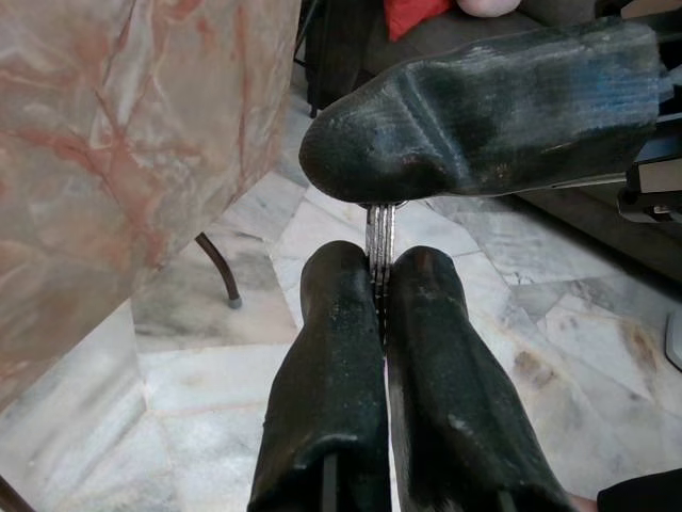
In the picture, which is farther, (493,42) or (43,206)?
(43,206)

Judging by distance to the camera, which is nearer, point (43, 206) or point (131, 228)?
point (43, 206)

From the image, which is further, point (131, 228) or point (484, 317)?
point (484, 317)

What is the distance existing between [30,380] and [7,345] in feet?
0.252

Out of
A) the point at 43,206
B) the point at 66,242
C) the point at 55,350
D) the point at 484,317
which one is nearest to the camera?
the point at 43,206

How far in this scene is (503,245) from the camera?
1.254 metres

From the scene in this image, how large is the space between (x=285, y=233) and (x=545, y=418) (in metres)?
0.723

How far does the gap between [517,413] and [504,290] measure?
1.148 m

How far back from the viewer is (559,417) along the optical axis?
3.027 feet

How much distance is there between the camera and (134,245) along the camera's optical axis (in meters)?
0.538

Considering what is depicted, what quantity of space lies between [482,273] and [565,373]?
0.313 m

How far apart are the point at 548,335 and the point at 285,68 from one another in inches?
34.51

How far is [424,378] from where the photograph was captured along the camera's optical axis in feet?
0.201

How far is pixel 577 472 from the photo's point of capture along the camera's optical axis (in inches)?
33.75

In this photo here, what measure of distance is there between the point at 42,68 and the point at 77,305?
269 mm

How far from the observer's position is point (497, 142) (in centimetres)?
7.9

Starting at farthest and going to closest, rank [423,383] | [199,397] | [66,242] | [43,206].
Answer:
1. [199,397]
2. [66,242]
3. [43,206]
4. [423,383]

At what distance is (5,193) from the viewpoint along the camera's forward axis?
1.135ft

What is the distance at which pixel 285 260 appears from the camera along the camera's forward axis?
1007mm

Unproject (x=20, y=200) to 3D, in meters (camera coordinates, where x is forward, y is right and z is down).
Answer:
(0.359, -0.272, -0.046)

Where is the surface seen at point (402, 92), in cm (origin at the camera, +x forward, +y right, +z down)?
(8.0, 1.1, -3.1)

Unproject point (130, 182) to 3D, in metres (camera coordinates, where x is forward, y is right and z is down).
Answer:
(0.477, -0.238, -0.080)

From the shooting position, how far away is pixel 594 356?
106.1cm
